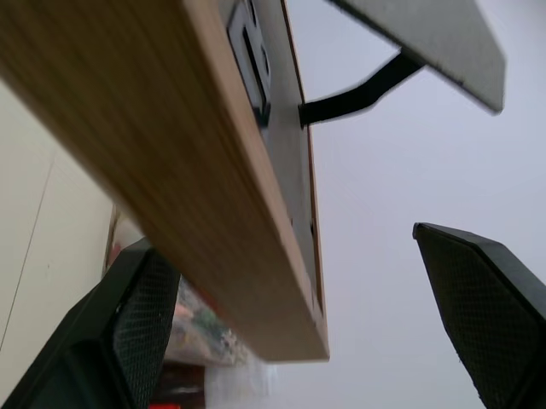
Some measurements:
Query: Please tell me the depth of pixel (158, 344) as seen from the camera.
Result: 7.5 centimeters.
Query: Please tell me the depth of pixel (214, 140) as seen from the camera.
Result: 5.2 centimeters.
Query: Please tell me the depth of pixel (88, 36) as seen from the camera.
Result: 4.6 centimeters.
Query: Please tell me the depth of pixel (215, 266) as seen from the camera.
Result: 7.4 centimeters.
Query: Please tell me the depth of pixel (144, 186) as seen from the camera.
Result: 5.8 centimeters.
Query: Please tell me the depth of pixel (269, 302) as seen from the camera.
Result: 8.7 centimeters.
